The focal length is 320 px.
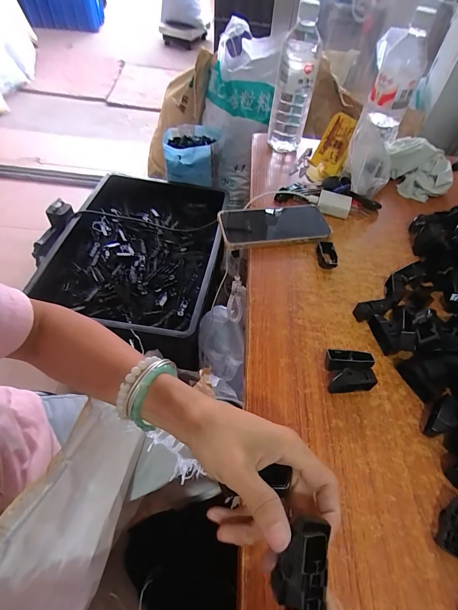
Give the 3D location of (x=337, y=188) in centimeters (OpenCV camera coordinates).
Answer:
(18.5, -19.6, 54.8)

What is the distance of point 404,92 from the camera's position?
0.542m

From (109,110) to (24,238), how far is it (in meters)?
1.278

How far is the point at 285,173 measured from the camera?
2.101 ft

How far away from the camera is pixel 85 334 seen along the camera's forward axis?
0.299m

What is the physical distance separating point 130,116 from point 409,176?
6.745ft

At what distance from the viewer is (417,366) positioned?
0.336 meters

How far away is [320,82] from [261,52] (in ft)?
0.711

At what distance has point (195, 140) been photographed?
42.17 inches

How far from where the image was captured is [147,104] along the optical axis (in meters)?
2.248

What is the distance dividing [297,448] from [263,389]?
131 millimetres

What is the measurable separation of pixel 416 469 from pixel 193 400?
232 millimetres

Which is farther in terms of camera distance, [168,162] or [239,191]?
[239,191]

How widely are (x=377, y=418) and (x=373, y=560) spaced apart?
125 millimetres

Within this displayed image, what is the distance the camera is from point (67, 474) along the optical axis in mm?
301

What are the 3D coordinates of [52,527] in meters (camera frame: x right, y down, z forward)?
(-0.161, 0.204, 0.282)

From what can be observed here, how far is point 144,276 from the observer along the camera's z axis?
2.884 feet

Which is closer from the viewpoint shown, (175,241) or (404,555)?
(404,555)

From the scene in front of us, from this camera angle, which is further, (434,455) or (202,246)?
(202,246)

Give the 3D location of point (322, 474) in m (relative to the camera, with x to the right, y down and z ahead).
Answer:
(0.062, 0.111, 0.196)

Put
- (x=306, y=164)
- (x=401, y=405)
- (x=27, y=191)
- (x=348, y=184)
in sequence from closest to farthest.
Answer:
(x=401, y=405), (x=348, y=184), (x=306, y=164), (x=27, y=191)

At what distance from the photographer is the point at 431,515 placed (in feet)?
0.859

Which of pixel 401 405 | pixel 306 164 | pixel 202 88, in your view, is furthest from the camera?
pixel 202 88
